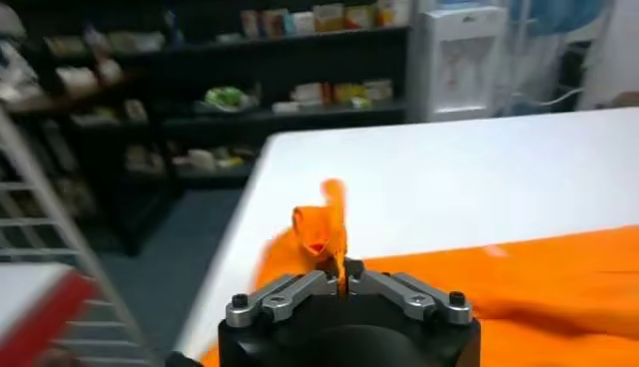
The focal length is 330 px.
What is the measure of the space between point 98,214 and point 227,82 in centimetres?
103.3

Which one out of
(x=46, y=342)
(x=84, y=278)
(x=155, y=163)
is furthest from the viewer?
(x=155, y=163)

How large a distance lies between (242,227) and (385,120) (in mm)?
1612

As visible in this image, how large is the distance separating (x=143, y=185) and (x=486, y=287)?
87.20 inches

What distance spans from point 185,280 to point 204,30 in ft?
4.446

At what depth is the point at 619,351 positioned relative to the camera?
0.232 meters

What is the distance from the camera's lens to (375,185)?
46.4 centimetres

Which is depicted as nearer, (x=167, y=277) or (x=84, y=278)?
(x=84, y=278)

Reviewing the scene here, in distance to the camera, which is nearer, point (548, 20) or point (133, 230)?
point (548, 20)

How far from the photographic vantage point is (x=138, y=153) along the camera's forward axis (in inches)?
83.46

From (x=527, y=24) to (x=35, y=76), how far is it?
6.600ft

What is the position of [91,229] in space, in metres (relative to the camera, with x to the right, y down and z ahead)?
(-1.274, 0.246, 1.802)

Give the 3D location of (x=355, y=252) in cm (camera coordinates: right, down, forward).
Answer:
(3.8, 7.3, 35.9)

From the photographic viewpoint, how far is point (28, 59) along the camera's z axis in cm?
116.0

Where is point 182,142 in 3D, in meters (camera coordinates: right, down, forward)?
(-0.907, -0.283, 2.135)

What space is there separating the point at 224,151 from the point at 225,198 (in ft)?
0.999

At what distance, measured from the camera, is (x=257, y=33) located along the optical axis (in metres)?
1.763

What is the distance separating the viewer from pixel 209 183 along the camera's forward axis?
2.120 meters

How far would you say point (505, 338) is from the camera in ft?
0.881

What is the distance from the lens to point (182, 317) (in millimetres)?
1278

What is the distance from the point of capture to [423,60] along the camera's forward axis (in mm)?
1580

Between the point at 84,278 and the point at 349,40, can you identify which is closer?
the point at 84,278

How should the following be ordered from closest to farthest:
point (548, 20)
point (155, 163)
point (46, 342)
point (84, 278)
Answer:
point (46, 342) → point (84, 278) → point (548, 20) → point (155, 163)
